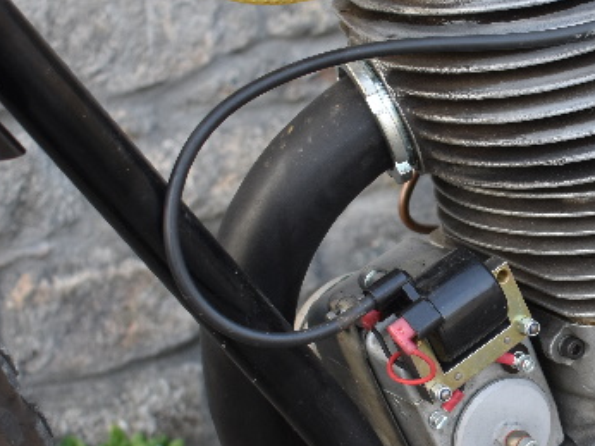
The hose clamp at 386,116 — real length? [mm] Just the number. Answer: 55
